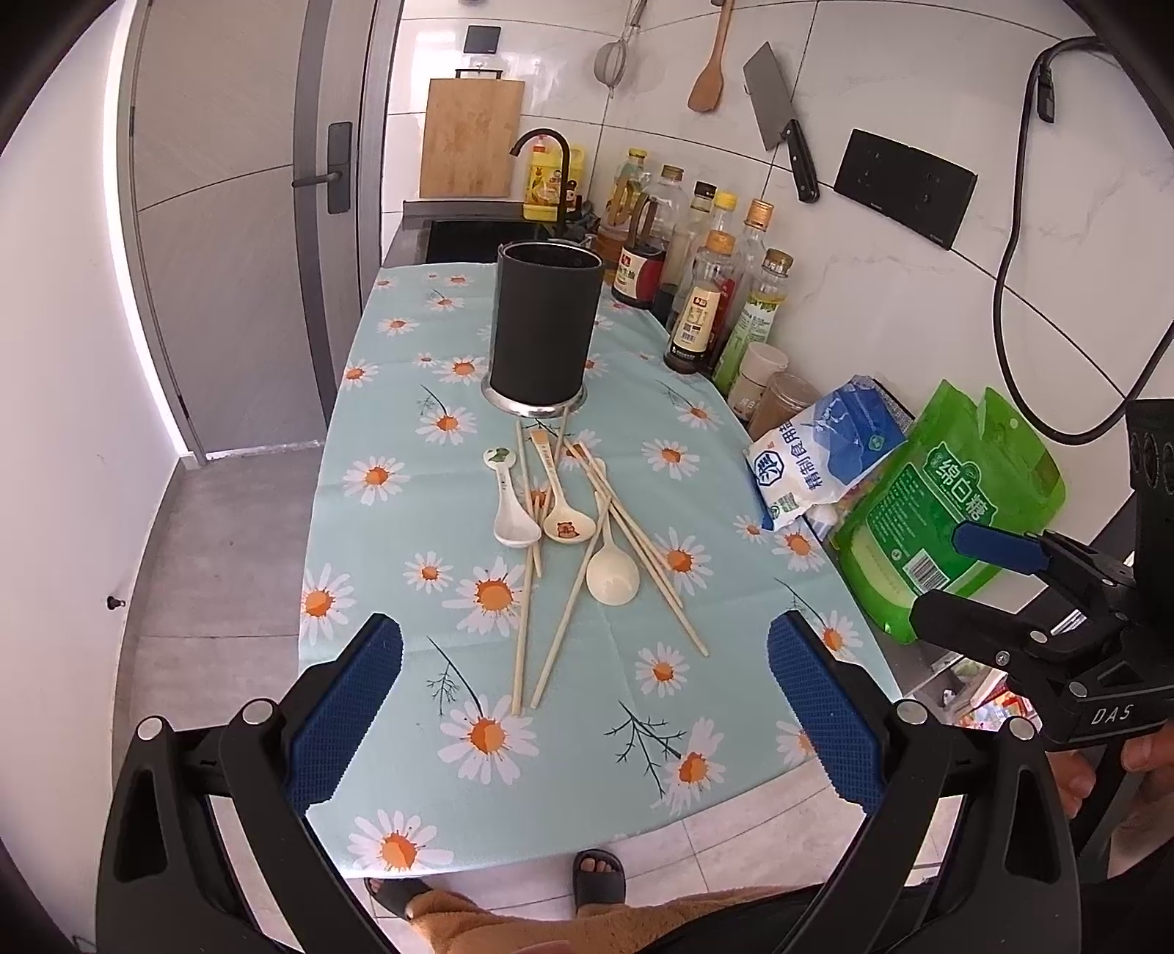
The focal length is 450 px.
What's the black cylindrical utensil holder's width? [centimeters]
10.0 cm
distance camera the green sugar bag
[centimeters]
28.0 cm
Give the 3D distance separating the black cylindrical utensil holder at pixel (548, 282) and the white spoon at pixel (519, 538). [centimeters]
22.6 cm
